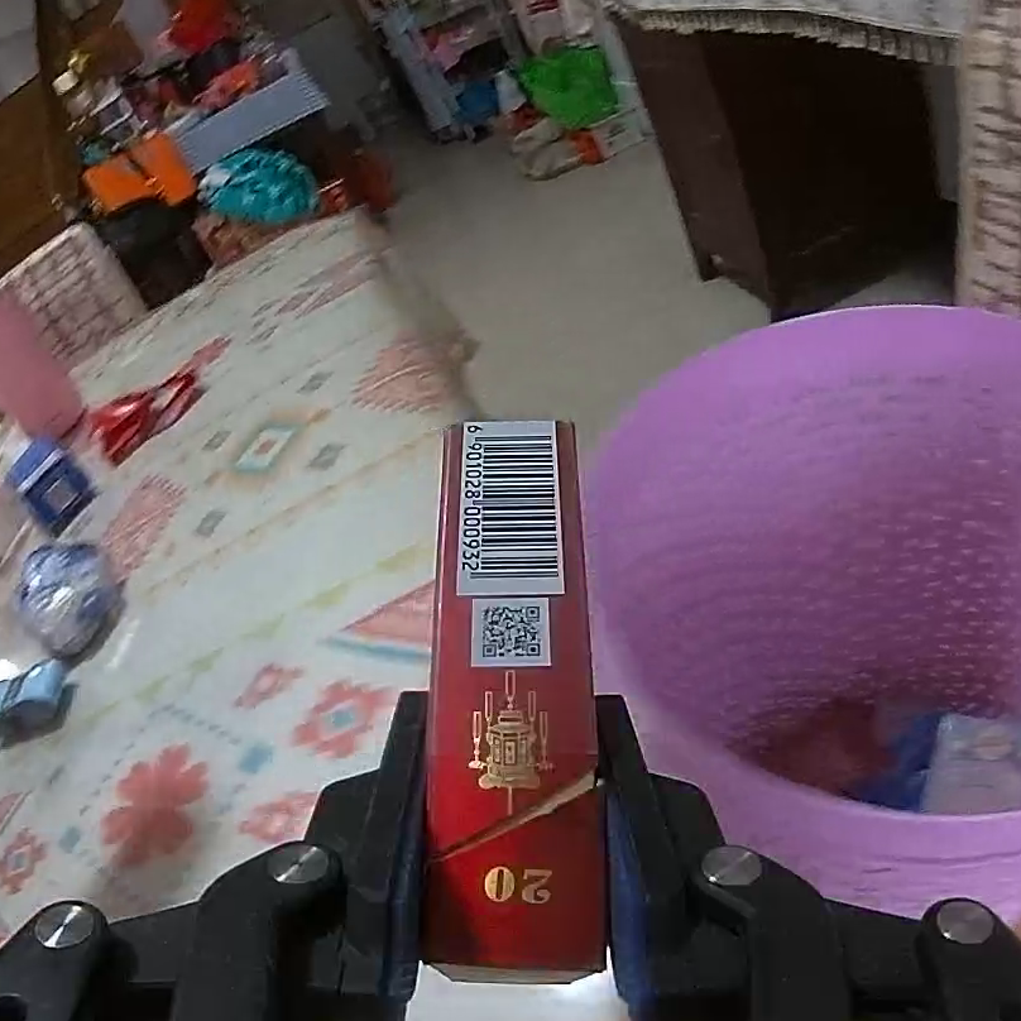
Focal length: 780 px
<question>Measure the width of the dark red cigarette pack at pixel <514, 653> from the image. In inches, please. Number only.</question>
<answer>0.8</answer>
